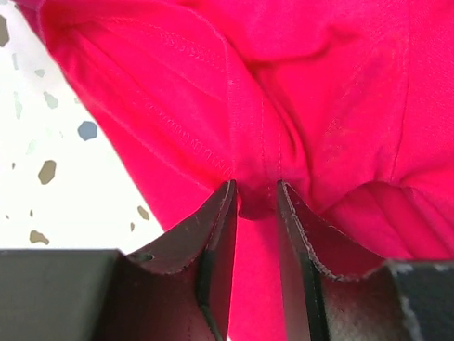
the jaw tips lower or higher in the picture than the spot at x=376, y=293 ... higher
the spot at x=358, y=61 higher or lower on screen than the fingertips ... higher
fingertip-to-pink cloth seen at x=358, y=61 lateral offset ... right 4 cm
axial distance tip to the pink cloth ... 3 cm
